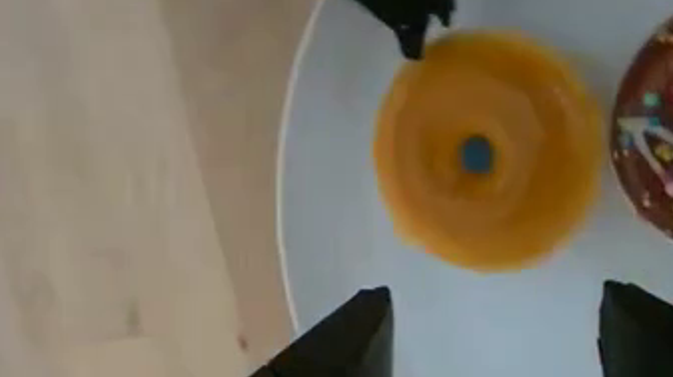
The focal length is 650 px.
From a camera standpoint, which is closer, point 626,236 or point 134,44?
point 626,236

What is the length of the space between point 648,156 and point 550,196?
0.071ft

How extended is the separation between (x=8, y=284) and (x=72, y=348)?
4.2 centimetres

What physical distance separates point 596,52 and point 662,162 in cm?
3.2

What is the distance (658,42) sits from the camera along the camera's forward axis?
0.106 metres

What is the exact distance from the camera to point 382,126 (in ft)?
0.460

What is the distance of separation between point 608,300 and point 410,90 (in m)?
0.061

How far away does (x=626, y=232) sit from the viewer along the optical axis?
13.0 cm

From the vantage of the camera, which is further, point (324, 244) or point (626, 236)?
point (324, 244)

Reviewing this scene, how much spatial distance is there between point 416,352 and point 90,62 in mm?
145

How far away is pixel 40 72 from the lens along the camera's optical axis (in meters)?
0.244

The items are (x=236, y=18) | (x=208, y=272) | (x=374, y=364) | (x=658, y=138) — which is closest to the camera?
(x=374, y=364)

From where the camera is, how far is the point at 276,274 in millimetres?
195

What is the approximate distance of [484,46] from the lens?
12.6 centimetres

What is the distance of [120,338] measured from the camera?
24.3 cm

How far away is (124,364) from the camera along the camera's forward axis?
24.4 cm

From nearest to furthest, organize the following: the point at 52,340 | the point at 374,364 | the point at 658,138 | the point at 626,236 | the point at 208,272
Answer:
the point at 374,364 → the point at 658,138 → the point at 626,236 → the point at 208,272 → the point at 52,340

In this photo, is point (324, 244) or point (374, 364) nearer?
point (374, 364)

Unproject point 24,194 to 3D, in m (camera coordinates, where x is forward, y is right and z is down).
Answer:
(0.262, -0.116, 0.002)

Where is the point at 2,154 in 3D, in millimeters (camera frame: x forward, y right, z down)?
(266, -125, -13)

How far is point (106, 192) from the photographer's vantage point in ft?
0.766

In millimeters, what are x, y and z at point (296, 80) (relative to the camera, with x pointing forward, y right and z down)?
(151, -8, -25)

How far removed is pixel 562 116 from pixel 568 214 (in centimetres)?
2.0
